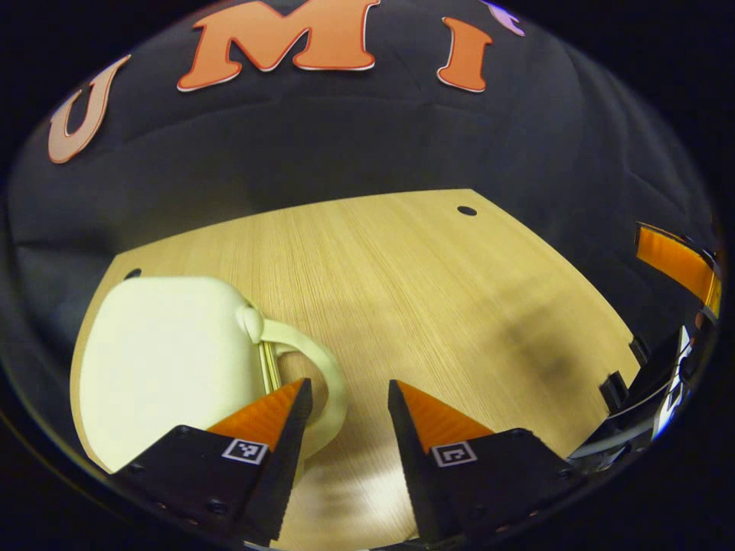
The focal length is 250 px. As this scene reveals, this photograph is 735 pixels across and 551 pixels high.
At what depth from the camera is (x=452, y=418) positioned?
0.298ft

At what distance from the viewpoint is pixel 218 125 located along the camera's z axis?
1.098 feet

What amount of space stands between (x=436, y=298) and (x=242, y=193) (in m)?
0.499

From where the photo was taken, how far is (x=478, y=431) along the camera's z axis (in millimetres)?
76

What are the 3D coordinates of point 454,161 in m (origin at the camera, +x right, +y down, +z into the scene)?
(0.224, -0.328, 0.532)

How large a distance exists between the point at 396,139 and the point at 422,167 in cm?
11.4

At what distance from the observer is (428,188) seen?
653 millimetres

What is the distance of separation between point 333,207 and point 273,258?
227mm

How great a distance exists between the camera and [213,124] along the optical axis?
0.326 m

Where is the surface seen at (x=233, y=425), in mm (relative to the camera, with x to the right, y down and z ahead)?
(-57, 74, 76)

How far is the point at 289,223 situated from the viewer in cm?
51.4

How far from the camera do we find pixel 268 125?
1.264 ft

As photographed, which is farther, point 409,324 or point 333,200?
point 333,200

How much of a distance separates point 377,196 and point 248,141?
1.196ft

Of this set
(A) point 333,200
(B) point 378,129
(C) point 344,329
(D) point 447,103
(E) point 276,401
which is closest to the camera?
(E) point 276,401

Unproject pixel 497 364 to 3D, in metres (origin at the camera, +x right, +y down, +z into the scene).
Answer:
(0.182, 0.139, 0.286)

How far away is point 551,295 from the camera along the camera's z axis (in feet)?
1.274

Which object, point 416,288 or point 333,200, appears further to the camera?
point 333,200

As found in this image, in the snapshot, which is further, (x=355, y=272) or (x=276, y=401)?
(x=355, y=272)

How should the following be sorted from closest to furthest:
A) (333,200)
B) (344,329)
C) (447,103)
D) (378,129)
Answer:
1. (344,329)
2. (447,103)
3. (378,129)
4. (333,200)

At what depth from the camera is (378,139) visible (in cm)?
51.0

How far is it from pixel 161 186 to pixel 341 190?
0.459 metres

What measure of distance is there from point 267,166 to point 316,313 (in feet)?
1.292
